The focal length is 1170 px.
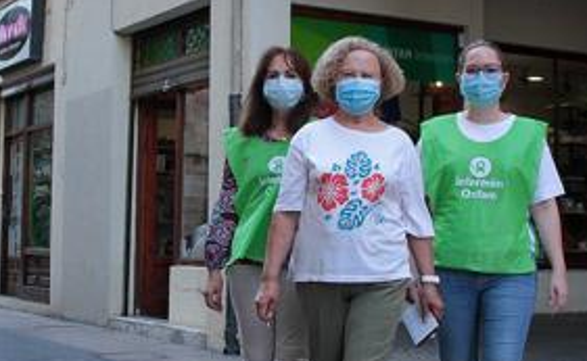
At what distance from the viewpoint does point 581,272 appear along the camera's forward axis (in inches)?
480

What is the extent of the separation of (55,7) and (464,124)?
9.92 metres

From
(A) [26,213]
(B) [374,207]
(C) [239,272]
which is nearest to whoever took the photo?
(B) [374,207]

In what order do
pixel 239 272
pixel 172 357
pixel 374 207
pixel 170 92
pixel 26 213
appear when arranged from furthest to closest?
pixel 26 213
pixel 170 92
pixel 172 357
pixel 239 272
pixel 374 207

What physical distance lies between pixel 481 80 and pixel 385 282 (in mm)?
1003

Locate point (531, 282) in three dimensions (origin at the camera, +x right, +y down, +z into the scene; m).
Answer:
(0.93, 0.40, 4.60)

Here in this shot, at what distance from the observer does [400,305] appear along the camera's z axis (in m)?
4.18

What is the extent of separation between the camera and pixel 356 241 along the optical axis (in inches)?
162

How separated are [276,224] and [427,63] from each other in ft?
22.6

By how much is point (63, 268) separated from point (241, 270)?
8.51 meters

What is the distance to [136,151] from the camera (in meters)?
11.9

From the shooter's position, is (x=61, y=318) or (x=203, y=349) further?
(x=61, y=318)

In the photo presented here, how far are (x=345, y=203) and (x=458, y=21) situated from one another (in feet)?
23.6

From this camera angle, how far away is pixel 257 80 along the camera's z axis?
16.1 ft

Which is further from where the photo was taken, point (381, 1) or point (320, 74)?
point (381, 1)

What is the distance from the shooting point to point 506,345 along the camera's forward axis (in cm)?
450

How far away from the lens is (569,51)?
12.3 m

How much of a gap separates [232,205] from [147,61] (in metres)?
7.07

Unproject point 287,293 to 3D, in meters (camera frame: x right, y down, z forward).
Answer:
(-0.02, 0.44, 4.66)

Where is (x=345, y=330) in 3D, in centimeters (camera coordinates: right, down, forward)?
(19, 53, 420)

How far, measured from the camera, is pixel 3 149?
1579 centimetres

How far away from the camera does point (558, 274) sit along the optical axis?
181 inches

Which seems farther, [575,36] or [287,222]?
[575,36]
